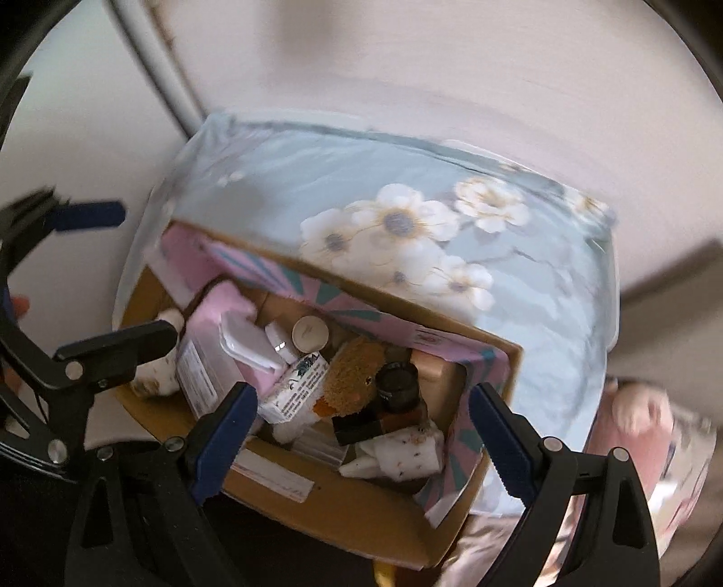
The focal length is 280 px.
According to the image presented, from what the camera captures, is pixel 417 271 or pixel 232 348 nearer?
pixel 232 348

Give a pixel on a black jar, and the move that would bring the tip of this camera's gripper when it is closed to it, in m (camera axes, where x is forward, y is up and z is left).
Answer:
[398, 384], offset (0.060, -0.019, -0.025)

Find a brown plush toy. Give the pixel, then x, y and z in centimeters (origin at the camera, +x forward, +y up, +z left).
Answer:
[355, 379], at (18.8, -5.1, 0.4)

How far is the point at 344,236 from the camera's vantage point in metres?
0.278

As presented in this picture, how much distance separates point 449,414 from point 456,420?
2.0 cm

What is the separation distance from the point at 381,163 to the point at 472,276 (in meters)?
0.174

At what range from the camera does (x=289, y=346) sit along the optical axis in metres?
0.214

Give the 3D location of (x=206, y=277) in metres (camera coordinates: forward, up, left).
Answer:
(0.236, 0.027, 0.149)

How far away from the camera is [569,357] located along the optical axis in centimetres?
22.6

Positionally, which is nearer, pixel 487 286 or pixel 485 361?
pixel 485 361

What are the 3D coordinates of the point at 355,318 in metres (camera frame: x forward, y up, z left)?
(0.199, -0.009, 0.004)

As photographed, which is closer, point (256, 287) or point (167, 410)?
point (167, 410)

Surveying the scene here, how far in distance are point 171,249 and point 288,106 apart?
0.252 meters

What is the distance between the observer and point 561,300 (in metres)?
0.244

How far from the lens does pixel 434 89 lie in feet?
0.762

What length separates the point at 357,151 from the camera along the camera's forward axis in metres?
0.311

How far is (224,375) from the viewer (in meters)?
0.176

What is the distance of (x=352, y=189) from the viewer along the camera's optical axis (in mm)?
294

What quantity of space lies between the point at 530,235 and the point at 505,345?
19.3 centimetres
